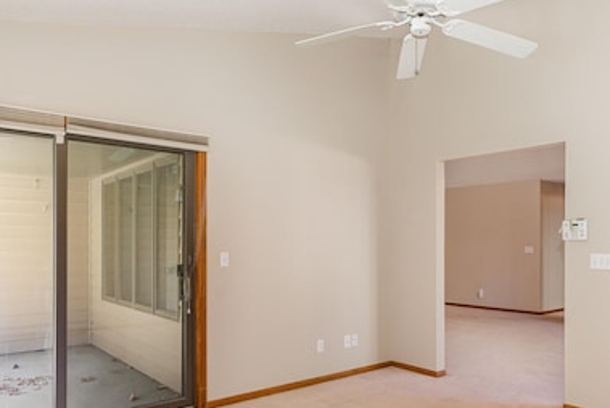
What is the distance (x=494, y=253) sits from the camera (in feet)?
31.4

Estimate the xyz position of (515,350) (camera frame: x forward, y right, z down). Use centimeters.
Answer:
(581, 263, 182)

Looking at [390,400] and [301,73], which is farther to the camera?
[301,73]

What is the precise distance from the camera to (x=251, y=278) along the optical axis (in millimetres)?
4292

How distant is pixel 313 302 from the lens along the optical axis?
466cm

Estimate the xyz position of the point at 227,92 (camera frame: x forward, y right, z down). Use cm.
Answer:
(427, -61, -89)

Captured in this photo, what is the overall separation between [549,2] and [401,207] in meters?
2.25

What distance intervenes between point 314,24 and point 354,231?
195 cm

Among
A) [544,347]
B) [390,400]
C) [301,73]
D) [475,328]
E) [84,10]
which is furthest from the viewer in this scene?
[475,328]

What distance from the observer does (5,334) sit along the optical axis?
350 centimetres

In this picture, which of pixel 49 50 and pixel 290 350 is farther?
pixel 290 350

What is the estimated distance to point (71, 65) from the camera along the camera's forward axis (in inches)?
142

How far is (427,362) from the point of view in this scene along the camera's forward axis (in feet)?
15.7

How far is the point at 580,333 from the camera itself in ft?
11.8

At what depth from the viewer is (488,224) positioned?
9751mm

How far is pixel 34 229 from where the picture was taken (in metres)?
3.57

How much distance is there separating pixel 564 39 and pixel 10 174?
4093mm

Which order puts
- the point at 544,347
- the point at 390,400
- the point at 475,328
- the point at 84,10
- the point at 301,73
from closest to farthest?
the point at 84,10 < the point at 390,400 < the point at 301,73 < the point at 544,347 < the point at 475,328

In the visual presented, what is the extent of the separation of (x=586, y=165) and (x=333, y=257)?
7.77 feet

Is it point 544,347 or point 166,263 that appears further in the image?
point 544,347

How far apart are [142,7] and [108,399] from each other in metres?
2.83

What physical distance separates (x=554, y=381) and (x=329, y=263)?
246 cm

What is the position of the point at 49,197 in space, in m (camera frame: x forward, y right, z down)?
(3.60, -1.71, -0.02)
